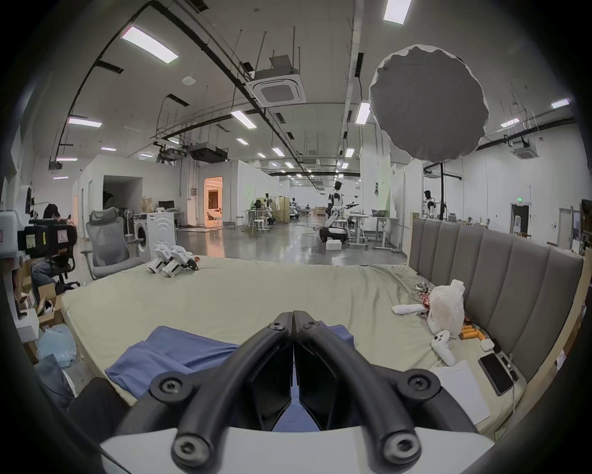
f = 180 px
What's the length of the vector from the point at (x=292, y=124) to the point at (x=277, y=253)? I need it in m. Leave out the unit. 6.33
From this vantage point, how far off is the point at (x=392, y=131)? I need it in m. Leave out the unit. 0.97
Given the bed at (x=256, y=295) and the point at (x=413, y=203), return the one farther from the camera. point at (x=413, y=203)
